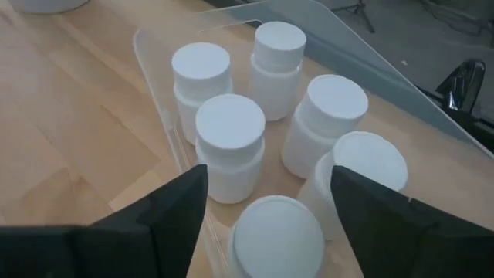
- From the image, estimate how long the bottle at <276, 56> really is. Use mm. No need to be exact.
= 77
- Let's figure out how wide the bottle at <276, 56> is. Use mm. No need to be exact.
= 38
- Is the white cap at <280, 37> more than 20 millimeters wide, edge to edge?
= Yes.
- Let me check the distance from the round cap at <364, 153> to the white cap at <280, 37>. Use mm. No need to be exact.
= 97
